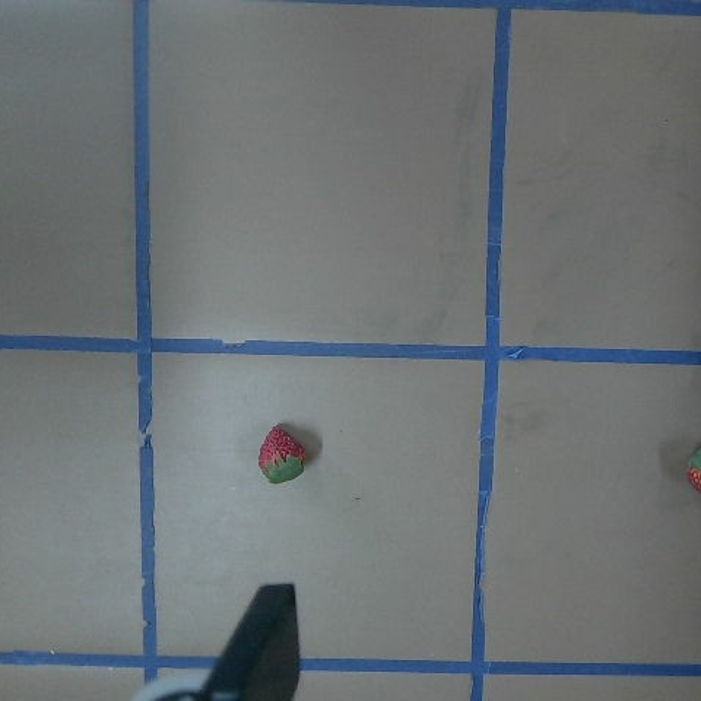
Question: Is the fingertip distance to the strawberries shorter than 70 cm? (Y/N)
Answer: Y

